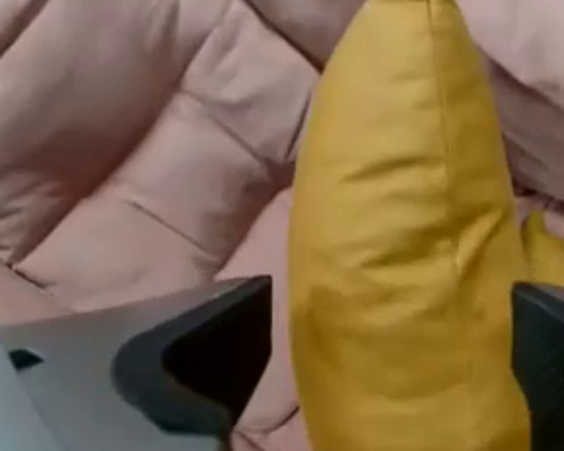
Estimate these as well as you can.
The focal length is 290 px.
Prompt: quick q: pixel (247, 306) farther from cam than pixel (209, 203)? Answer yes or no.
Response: No

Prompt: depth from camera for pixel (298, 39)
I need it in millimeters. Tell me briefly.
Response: About 255 millimeters from the camera.

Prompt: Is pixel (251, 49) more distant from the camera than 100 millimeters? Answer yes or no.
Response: Yes

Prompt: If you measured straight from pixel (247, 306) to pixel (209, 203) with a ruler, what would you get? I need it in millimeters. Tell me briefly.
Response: Looks like 227 millimeters.

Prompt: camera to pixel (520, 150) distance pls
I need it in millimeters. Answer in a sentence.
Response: It's roughly 177 millimeters from the lens.

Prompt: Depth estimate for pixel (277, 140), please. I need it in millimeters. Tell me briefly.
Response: Maybe 285 millimeters.

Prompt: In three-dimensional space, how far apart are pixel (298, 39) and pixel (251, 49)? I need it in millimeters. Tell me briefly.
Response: Around 47 millimeters, point to point.

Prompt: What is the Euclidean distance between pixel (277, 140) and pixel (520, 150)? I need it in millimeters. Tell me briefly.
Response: approx 224 millimeters

